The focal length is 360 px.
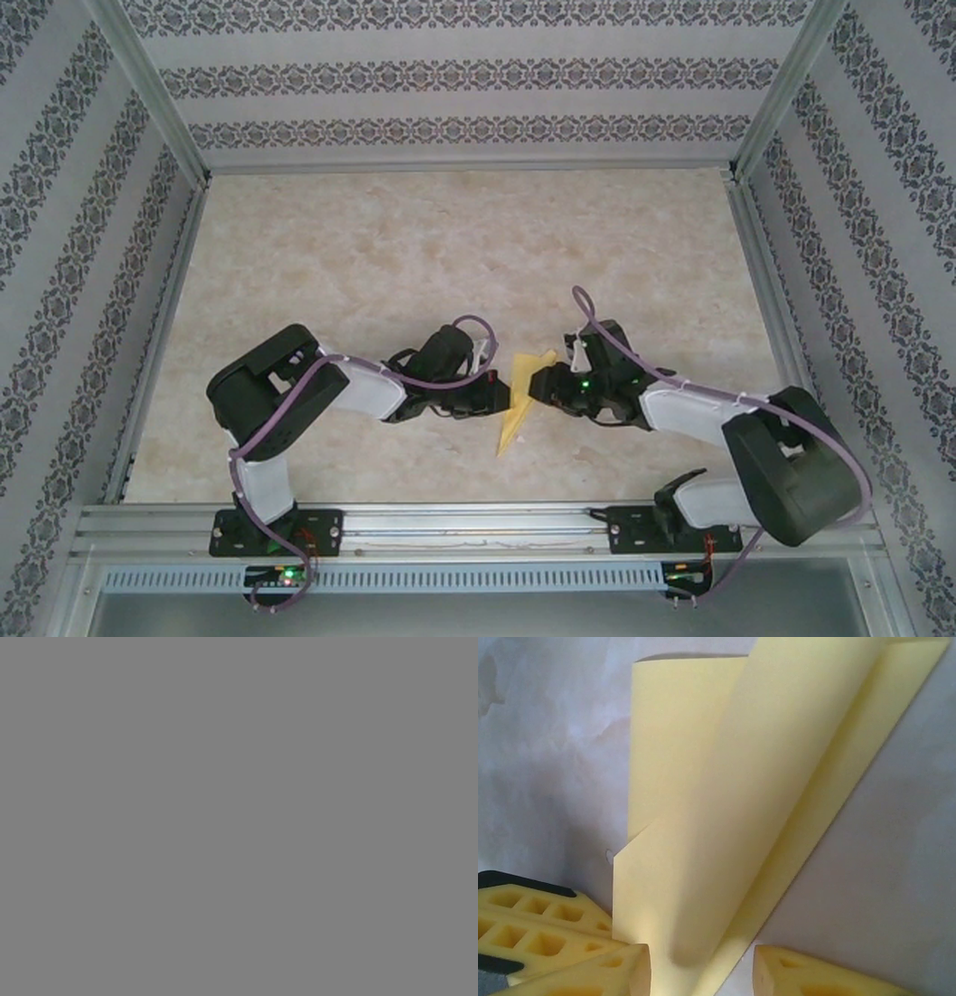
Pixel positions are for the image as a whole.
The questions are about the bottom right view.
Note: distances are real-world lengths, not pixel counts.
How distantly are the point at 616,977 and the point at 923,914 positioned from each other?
0.202ft

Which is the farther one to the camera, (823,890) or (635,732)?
(635,732)

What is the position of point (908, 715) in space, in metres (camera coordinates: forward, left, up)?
(0.066, -0.035, 0.018)

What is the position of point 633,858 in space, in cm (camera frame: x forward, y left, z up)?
(11.8, 2.8, -1.4)

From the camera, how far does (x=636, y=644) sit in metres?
0.11

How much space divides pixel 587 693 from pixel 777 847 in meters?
0.09

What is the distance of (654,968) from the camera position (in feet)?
0.37

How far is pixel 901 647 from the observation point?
65 millimetres

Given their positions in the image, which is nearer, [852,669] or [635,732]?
[852,669]

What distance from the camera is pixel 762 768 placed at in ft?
0.27

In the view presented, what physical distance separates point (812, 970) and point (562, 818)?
0.395 ft

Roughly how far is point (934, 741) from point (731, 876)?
5.3 centimetres

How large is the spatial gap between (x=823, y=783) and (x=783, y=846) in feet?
0.06

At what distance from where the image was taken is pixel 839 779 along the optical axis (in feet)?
0.25

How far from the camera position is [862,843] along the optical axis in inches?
2.93

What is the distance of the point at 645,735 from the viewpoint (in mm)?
110

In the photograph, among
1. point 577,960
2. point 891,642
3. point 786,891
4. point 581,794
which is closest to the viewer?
point 891,642

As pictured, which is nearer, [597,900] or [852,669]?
[852,669]

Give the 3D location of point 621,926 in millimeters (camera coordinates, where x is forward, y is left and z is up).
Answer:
(121, 33, -38)

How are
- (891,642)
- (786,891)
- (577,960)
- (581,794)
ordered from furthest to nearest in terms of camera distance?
(581,794) → (577,960) → (786,891) → (891,642)

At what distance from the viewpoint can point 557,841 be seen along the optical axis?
157mm

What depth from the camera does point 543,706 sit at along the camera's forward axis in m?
0.15
